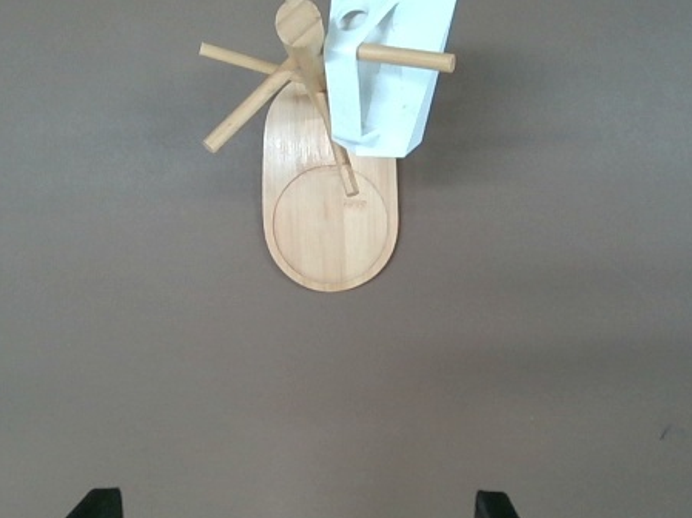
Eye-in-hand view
1. Find the distance between the spot at pixel (48, 359) and the camera.
a) 64.1 cm b) 42.3 cm c) 96.9 cm
a)
2. At what distance from the camera does the spot at pixel (587, 144) appear?
a) 60.4 cm b) 132.4 cm c) 89.4 cm
a)
3. Depth reading at the spot at pixel (535, 168)?
a) 60.8 cm b) 27.9 cm
a)
4. What's the straight distance from the spot at pixel (198, 381) over to the spot at pixel (409, 100)?
a) 240.5 cm b) 72.0 cm c) 39.4 cm d) 131.6 cm
c)
5. What depth does the camera see the spot at pixel (329, 470) at?
a) 109.4 cm b) 64.5 cm c) 38.0 cm
b)
6. Not the pixel distance, the real one: how far is the spot at pixel (535, 168) from the spot at pixel (587, 144)?
a) 3.2 cm b) 5.6 cm
b)
